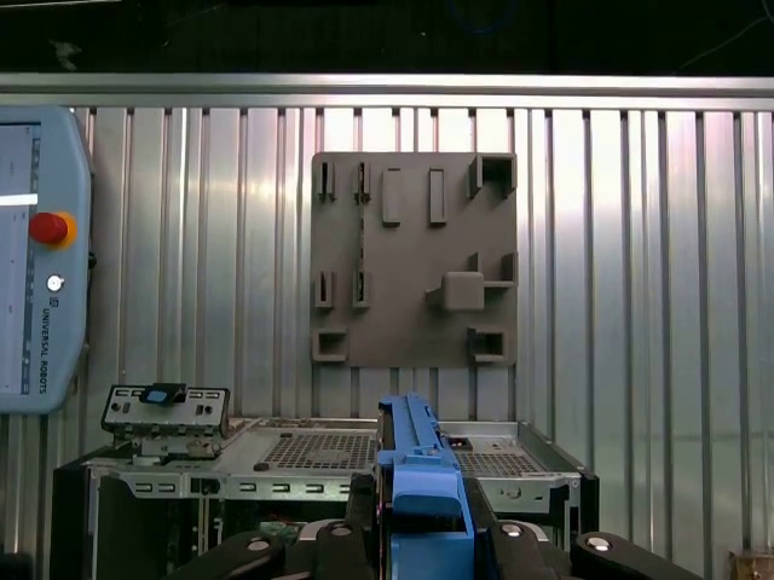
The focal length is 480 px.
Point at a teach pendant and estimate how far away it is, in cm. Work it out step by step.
Position in the image: (35, 266)
Opposite edges: (45, 106), (45, 413)
Apparent size = 413 - 106 = 307 px
Physical size ~ 29.2 cm
Distance = focal length * physical size / apparent size = 480 * 29.2 / 307 = 45.7 cm
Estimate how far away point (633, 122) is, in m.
0.50
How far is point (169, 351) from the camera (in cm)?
48.5
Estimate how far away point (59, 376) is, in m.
0.44
